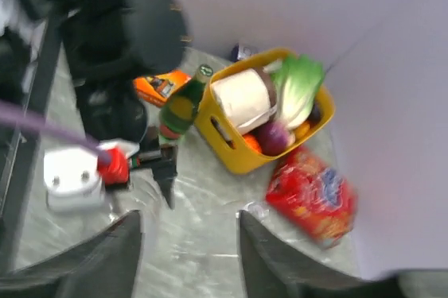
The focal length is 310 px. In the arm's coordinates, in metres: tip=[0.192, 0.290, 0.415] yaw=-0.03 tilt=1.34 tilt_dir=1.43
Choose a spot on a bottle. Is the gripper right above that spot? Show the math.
Bottle: pixel (179, 113)
Going straight down, the gripper lands at: (92, 291)
Gap right in the picture ≈ 0.099 m
Gap up in the picture ≈ 0.305 m
Picture right, in the arm's axes = (cos(yaw), sin(yaw)) = (cos(-0.03), sin(-0.03)) = (1.000, -0.030)
Picture up, in the arm's axes = (-sin(yaw), cos(yaw)) = (0.030, 1.000)
Move = gap right × picture right + gap up × picture up = 0.099 × (1.000, -0.030) + 0.305 × (0.030, 1.000) = (0.108, 0.302) m
Goal = tip + move = (0.192, 0.290) + (0.108, 0.302) = (0.300, 0.592) m
Distance to move = √(0.108² + 0.302²) = 0.321 m
Lined up (within 0.02 m)? 0.321 ≥ 0.02, so no
